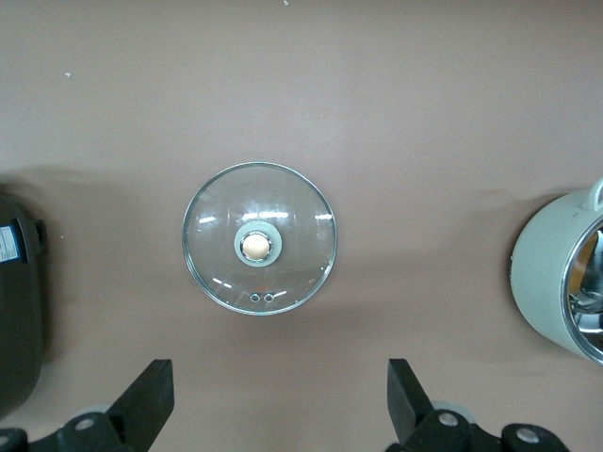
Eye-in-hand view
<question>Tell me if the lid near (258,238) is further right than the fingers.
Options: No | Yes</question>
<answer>No</answer>
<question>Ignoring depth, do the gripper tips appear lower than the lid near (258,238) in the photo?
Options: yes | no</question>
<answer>yes</answer>
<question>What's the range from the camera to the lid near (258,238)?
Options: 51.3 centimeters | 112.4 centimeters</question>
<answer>51.3 centimeters</answer>
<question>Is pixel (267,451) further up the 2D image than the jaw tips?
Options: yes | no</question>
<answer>no</answer>
